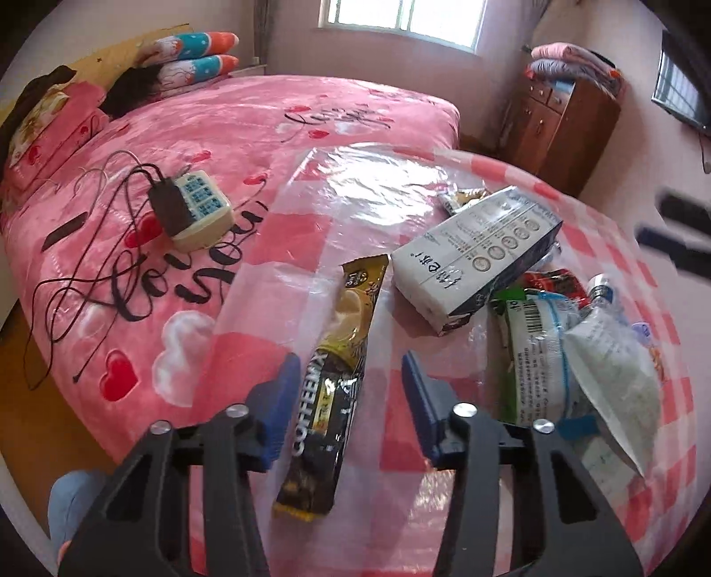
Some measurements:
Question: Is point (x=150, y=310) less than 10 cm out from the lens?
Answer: no

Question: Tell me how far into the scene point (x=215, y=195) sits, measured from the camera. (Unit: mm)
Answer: 345 mm from the camera.

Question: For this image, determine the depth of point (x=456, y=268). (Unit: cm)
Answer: 14.7 cm, roughly.

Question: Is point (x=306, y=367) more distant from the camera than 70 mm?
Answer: yes

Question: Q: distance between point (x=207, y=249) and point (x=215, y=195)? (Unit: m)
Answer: Around 0.087 m, point to point.

